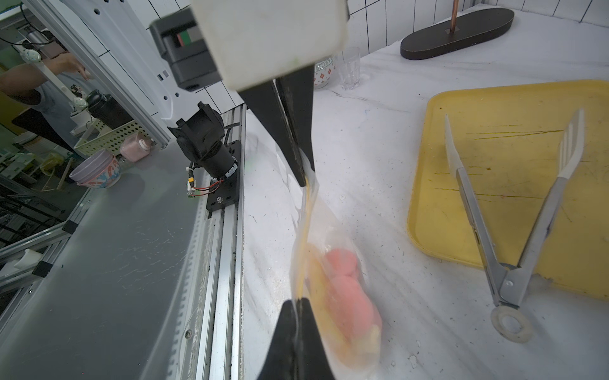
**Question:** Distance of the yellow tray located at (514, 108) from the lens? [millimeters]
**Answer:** Estimated at 327 mm.

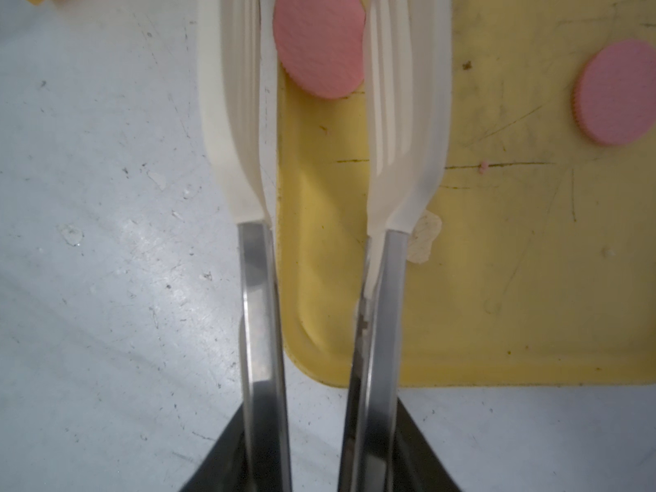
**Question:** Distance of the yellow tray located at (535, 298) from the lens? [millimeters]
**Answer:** Estimated at 144 mm.

